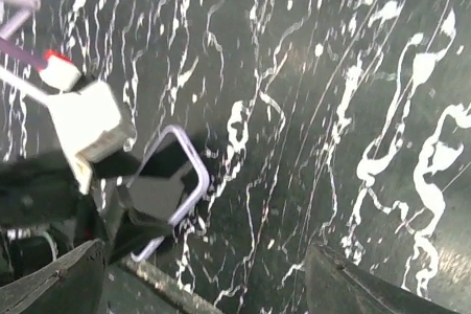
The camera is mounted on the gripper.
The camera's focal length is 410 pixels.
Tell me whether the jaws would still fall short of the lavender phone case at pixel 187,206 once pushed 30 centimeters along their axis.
Nope
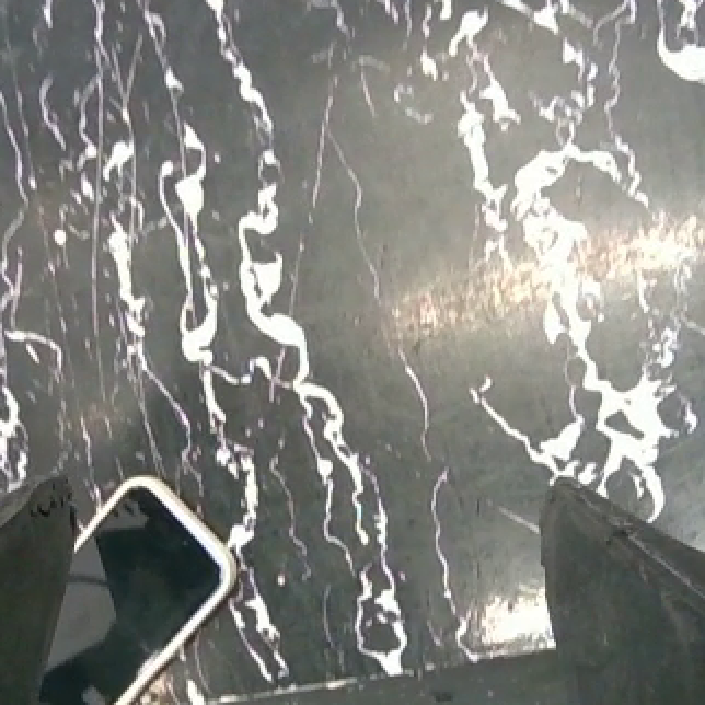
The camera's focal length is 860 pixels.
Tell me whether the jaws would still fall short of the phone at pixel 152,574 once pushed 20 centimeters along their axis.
Nope
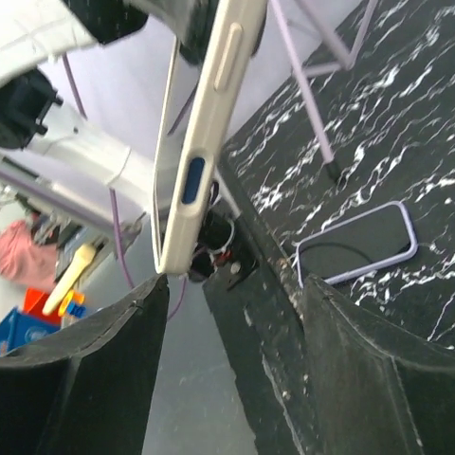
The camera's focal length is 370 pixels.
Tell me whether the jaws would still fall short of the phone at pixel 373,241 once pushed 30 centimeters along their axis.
Nope
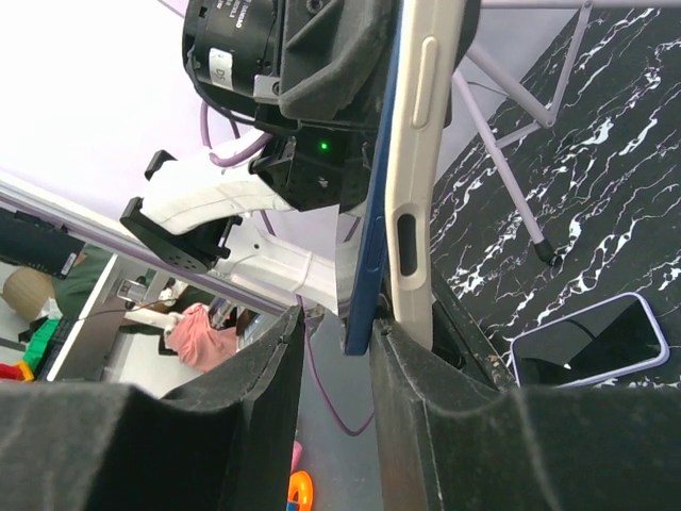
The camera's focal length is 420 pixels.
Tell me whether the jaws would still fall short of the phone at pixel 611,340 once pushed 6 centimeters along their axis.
Yep
